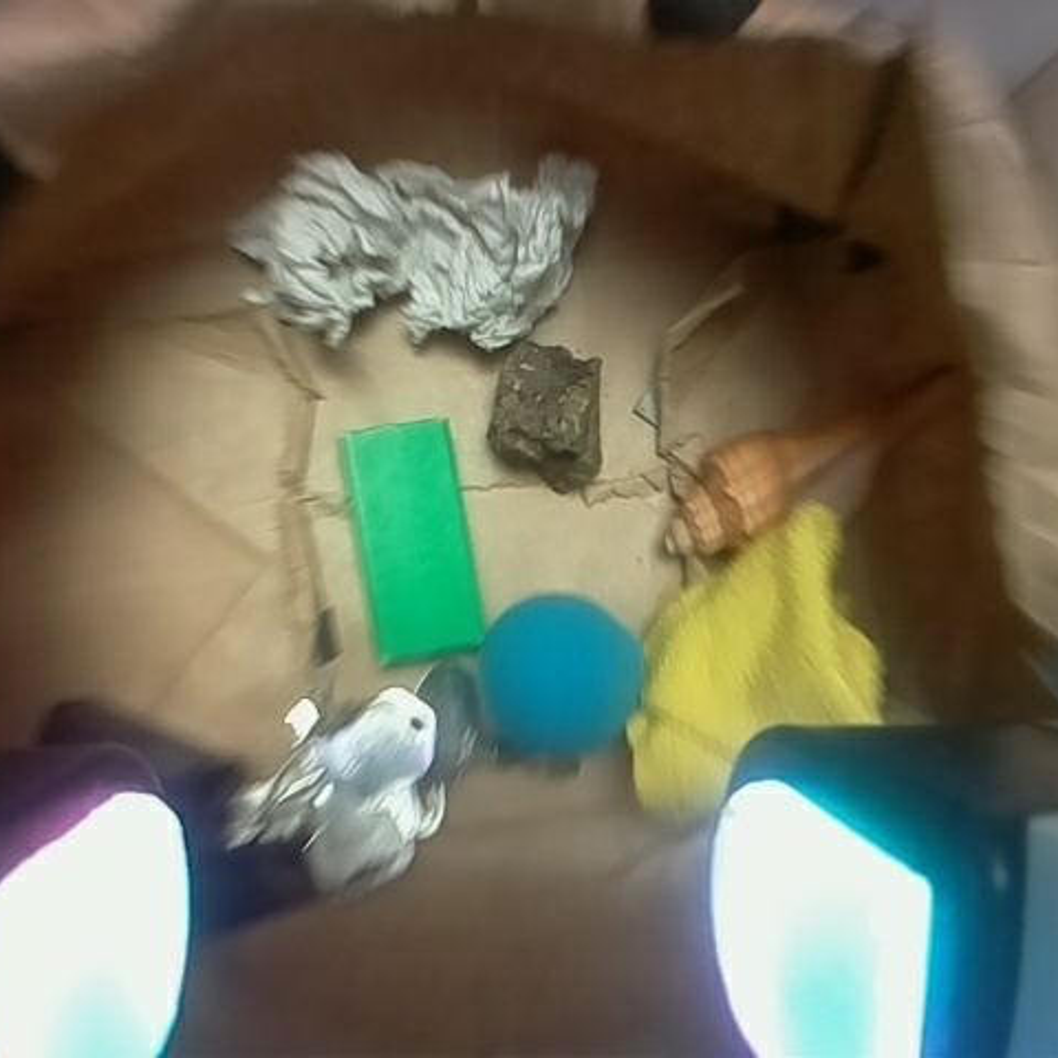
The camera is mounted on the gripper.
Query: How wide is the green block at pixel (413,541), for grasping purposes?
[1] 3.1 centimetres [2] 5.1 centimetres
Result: [1] 3.1 centimetres
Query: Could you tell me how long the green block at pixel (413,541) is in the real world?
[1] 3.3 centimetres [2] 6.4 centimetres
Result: [2] 6.4 centimetres
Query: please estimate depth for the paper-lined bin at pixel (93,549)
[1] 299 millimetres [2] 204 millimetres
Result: [2] 204 millimetres
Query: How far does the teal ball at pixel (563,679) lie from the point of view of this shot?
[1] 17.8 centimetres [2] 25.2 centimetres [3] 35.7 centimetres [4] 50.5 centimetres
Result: [1] 17.8 centimetres
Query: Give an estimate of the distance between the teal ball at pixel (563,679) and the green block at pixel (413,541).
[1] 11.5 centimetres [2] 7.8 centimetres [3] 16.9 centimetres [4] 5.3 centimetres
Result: [4] 5.3 centimetres
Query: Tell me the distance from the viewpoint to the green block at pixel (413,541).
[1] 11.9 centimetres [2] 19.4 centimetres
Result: [2] 19.4 centimetres
